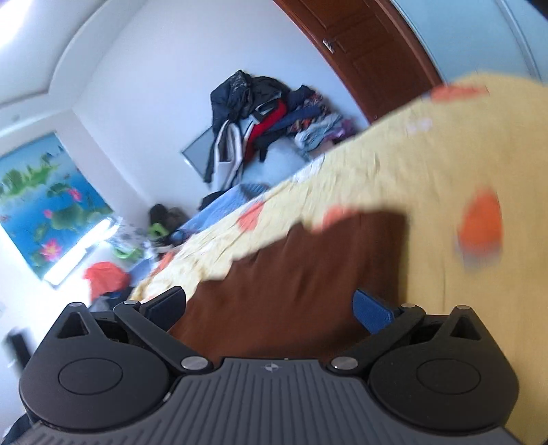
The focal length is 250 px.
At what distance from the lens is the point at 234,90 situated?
1898 millimetres

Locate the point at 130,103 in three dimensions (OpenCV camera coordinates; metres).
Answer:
(-1.612, -1.437, 2.351)

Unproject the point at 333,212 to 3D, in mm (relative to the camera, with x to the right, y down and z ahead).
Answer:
(98, -25, 390)

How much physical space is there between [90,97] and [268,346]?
11.760 feet

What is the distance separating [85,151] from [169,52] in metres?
1.59

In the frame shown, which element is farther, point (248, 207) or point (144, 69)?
point (144, 69)

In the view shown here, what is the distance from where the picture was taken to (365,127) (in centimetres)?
215.5

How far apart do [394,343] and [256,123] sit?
1.96 metres

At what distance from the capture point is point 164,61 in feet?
6.80

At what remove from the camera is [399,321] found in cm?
7.4

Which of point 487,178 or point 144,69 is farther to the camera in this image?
point 144,69

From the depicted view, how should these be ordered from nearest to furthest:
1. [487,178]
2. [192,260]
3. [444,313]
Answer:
[444,313]
[487,178]
[192,260]

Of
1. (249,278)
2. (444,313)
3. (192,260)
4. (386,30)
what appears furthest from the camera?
(386,30)

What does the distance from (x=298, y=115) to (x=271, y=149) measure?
35.1 centimetres

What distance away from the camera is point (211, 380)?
0.05m

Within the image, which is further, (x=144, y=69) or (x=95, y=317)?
(x=144, y=69)

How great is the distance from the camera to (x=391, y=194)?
1.035ft

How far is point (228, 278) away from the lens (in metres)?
0.45

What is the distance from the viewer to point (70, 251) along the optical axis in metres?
1.90

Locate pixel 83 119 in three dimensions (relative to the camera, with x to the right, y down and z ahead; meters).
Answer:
(-2.486, -1.456, 2.471)

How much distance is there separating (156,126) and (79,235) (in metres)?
1.44

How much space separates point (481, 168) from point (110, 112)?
3.39m

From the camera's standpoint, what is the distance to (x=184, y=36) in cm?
192.2
